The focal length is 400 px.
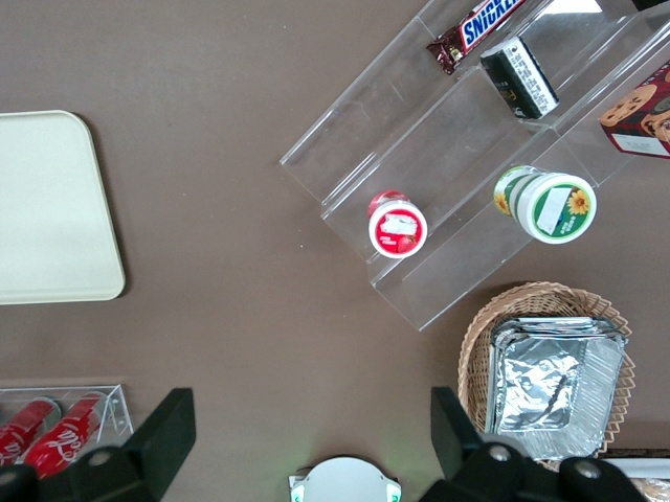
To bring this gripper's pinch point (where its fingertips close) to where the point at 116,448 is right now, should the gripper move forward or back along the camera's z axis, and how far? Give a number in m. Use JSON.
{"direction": "back", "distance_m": 0.054}

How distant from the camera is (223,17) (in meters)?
0.484

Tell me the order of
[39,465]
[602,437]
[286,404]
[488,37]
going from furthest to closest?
[286,404]
[602,437]
[39,465]
[488,37]

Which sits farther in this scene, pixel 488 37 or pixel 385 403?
pixel 385 403

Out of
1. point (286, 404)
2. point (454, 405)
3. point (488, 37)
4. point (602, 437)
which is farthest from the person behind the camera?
point (286, 404)

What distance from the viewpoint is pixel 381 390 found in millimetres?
637

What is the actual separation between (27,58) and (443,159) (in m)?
0.543

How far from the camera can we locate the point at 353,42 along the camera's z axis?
488mm

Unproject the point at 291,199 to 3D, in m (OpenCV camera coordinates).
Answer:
(-0.066, -0.071, 0.549)

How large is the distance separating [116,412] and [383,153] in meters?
0.588

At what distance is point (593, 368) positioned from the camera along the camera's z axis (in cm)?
51.8

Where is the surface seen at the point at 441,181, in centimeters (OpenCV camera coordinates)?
(13.4, -9.3, 53.3)

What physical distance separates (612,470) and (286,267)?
0.509 meters

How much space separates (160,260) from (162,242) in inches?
1.15

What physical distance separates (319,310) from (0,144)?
0.487 metres

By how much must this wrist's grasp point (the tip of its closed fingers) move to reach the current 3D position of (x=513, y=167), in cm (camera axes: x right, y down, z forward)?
(17.4, -13.3, 22.5)

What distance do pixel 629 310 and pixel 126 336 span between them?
75.6cm

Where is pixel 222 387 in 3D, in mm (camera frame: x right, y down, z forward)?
(-188, 218, 643)

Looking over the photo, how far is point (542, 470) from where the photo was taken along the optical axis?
98 millimetres

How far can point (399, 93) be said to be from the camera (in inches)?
19.82

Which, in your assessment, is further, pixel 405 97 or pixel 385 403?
pixel 385 403

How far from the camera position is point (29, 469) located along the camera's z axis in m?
0.093

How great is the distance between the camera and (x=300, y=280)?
584 mm

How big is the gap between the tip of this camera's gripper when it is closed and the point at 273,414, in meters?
0.554

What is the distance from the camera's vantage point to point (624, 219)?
1.781 feet

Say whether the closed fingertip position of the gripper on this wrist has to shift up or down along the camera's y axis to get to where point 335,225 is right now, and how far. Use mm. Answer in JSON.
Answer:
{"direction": "up", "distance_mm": 89}

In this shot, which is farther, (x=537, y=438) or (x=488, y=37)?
(x=537, y=438)
